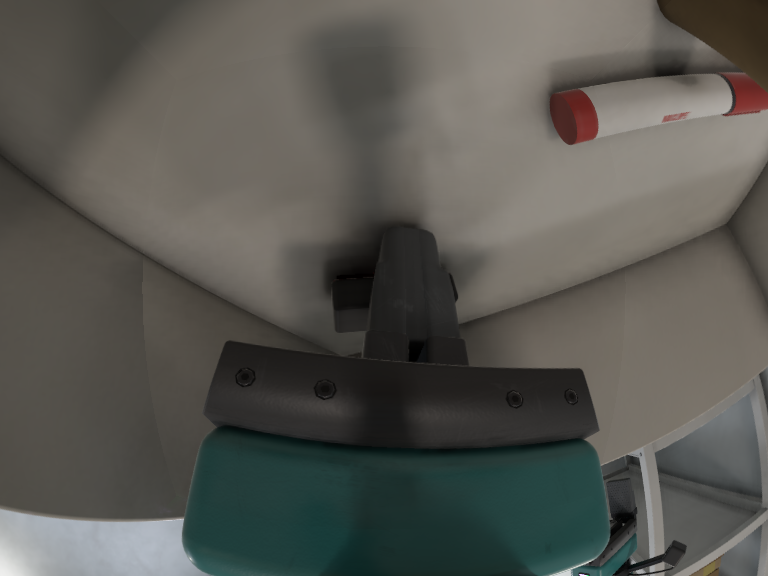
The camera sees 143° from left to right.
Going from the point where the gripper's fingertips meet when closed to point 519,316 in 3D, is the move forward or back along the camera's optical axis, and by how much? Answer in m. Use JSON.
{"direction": "forward", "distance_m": 0.091}

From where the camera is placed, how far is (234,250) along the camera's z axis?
0.391 ft

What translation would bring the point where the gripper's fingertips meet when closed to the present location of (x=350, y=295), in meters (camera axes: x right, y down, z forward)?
(-0.023, 0.014, 0.010)

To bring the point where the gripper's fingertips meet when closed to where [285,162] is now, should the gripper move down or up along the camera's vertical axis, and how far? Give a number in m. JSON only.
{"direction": "up", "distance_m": 0.028}

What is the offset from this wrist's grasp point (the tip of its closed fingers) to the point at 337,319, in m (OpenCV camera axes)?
(-0.030, 0.026, 0.016)

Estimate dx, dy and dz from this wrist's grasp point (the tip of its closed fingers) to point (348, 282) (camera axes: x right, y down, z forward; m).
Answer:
(-0.025, 0.008, 0.013)

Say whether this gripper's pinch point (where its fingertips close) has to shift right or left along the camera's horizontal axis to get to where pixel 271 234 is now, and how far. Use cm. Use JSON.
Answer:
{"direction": "left", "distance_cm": 5.3}

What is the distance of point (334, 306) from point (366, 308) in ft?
0.048

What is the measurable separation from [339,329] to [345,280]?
29mm

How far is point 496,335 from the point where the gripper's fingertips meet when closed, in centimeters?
13.0

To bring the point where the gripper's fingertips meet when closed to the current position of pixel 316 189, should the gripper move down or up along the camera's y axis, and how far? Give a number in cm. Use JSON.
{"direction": "up", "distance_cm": 2.3}

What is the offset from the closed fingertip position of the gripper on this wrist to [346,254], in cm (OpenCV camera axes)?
(-2.5, -0.4, 0.5)

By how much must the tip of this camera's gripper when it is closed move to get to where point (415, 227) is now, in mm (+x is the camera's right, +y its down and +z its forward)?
(5, -15, -5)

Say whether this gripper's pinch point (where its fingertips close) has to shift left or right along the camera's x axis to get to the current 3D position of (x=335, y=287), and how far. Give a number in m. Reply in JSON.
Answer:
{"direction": "left", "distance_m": 0.031}

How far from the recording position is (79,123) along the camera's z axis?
0.050 m

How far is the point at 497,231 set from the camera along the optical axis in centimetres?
13.6

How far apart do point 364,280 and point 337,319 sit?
2.3cm

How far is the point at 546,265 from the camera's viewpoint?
174 millimetres

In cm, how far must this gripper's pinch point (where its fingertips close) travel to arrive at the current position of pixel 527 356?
13.9

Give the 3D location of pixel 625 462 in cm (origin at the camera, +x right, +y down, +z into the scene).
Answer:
(156.3, 112.9, 132.5)
